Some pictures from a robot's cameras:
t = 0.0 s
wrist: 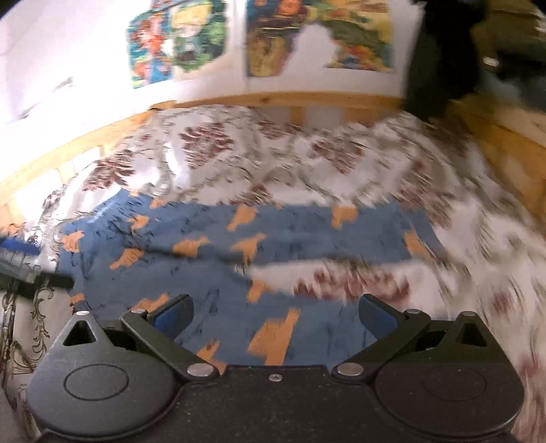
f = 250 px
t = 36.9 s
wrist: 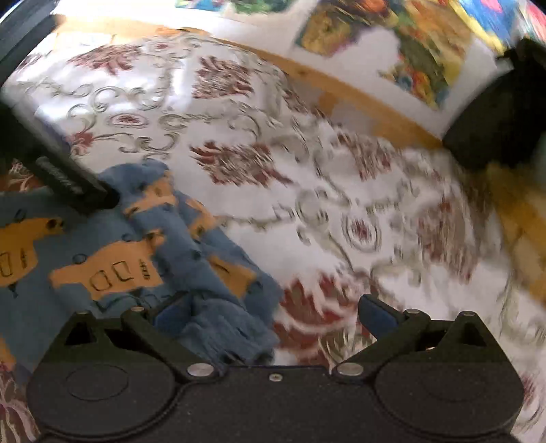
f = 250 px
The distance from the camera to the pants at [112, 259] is 13.5 cm.
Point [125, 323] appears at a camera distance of 7.3 cm.
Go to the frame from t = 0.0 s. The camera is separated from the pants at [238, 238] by 41.4 cm.
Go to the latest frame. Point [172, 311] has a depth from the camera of 10.4 cm.
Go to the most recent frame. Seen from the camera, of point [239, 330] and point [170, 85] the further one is point [170, 85].
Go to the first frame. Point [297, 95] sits 76.6 cm from the camera.
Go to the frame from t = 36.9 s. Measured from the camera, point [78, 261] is 12.5 cm away.
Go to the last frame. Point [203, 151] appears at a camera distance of 36.4 cm.
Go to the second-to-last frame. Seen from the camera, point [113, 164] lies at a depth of 53.4 cm.
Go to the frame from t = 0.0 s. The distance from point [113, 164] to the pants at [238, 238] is 41.7 cm.
